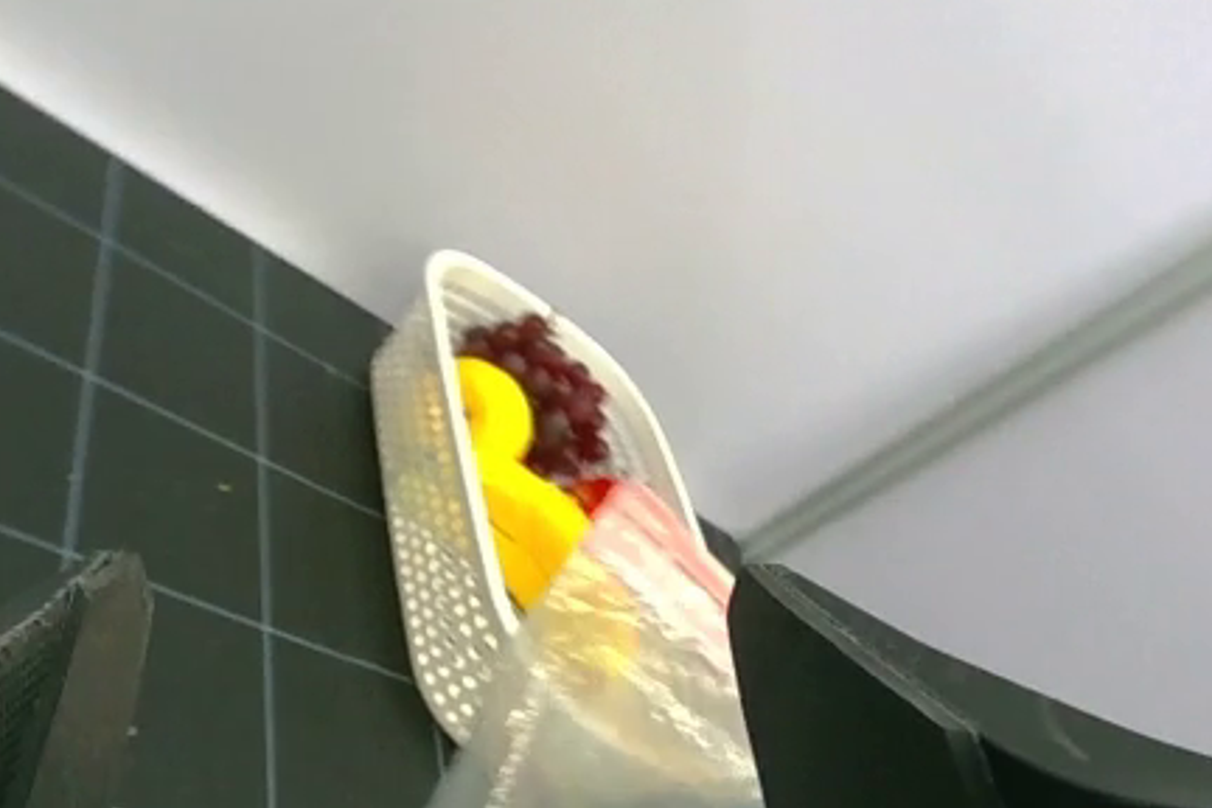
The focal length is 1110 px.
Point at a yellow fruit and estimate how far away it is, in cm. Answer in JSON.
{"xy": [500, 416], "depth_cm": 66.2}
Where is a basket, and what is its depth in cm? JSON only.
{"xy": [450, 584], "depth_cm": 55.3}
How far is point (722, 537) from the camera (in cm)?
103.8
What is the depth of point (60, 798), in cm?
11.6
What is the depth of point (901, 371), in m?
0.947
